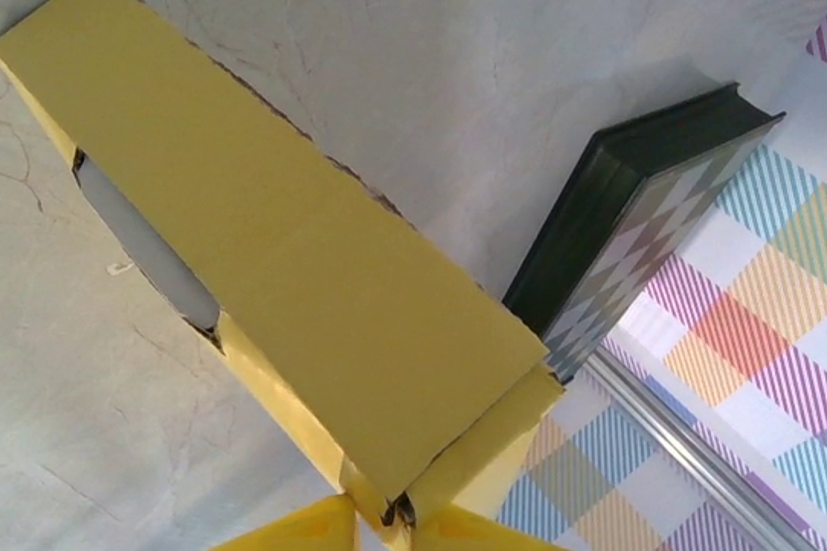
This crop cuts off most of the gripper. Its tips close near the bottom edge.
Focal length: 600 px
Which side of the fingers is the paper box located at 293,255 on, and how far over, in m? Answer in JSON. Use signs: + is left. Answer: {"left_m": 0.014}
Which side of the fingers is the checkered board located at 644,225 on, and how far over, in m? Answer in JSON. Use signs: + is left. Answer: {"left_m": -0.184}
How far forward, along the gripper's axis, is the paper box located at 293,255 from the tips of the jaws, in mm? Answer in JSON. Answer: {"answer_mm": 22}
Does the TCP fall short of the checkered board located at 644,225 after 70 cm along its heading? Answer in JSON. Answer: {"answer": false}
